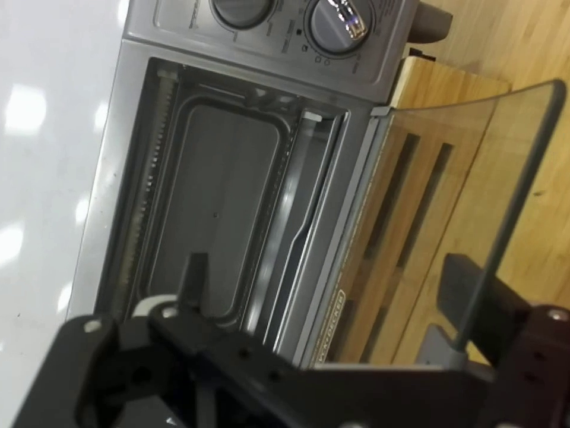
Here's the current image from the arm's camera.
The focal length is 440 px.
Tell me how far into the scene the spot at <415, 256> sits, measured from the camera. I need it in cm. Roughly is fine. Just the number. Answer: 30
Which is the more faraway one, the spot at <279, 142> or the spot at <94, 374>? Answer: spot at <279, 142>
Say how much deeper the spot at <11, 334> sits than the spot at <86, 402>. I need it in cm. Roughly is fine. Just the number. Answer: 52
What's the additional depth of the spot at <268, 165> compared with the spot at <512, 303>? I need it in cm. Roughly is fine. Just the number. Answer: 40
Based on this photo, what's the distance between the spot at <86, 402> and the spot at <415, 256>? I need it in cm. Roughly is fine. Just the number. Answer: 25
